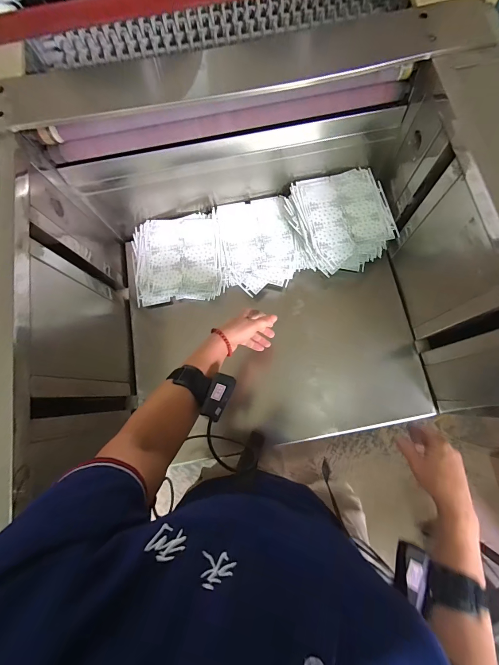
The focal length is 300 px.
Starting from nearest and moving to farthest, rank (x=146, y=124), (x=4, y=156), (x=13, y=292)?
(x=13, y=292)
(x=4, y=156)
(x=146, y=124)

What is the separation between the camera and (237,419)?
3.146ft

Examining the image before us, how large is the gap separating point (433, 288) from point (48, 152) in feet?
2.61

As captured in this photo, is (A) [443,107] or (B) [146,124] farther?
(B) [146,124]

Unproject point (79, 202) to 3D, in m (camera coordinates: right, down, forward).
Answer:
(-0.371, -0.291, 0.686)

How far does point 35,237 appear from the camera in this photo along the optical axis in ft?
1.72

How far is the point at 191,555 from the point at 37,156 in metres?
0.67

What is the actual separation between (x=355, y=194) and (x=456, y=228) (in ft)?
0.86

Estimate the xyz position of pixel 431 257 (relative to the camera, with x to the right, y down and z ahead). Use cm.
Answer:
(37.7, -15.7, 60.2)

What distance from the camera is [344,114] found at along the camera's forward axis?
23.15 inches

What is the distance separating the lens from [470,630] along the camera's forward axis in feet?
1.07

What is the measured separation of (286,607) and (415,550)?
25.6 centimetres

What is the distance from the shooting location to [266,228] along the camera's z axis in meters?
0.74

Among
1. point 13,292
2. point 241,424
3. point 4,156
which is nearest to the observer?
point 13,292

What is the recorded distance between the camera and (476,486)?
4.148 feet

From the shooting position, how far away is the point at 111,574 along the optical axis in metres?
0.19

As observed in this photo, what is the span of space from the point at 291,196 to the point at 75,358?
2.193ft

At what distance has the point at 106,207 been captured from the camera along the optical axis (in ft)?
2.47

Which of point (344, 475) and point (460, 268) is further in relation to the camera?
point (344, 475)

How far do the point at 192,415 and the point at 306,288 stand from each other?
0.48 m

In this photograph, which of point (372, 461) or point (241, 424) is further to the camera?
point (372, 461)

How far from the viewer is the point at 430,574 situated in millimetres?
362

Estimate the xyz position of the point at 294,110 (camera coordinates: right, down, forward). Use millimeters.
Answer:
(90, -436, 577)
